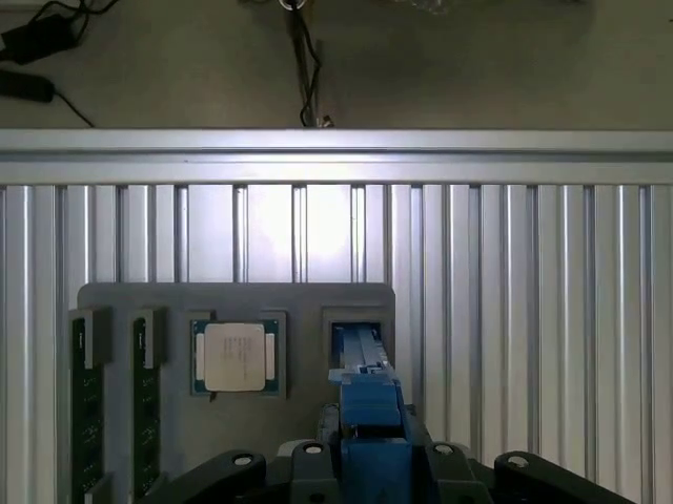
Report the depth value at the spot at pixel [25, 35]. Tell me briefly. Somewhere near 108.3 cm.
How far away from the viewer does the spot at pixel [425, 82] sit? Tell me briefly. Somewhere near 111.7 cm.
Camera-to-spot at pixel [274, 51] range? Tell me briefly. Estimated at 111.7 cm.
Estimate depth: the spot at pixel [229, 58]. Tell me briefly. Roughly 111.2 cm.
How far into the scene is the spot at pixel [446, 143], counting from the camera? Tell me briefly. Estimated at 28.0 cm.
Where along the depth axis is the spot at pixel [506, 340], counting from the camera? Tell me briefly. About 28.0 cm.
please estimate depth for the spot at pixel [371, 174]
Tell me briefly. Roughly 27.8 cm.
